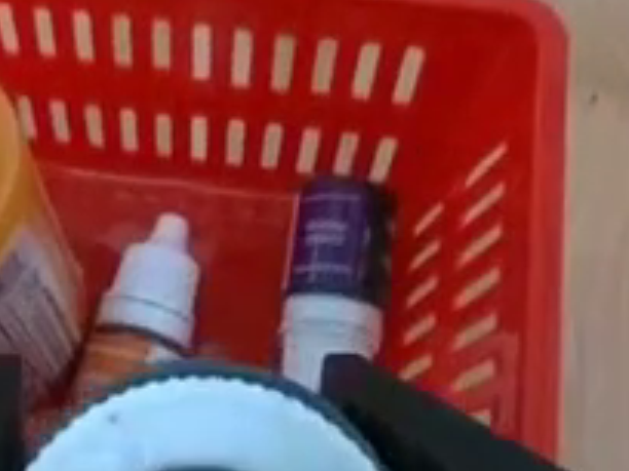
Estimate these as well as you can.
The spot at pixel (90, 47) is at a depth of 17cm.
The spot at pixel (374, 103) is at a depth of 18cm.
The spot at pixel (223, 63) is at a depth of 17cm.
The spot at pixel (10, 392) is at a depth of 9cm.
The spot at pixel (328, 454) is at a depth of 6cm.
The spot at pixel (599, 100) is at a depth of 22cm.
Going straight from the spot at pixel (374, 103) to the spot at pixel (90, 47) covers 5cm.
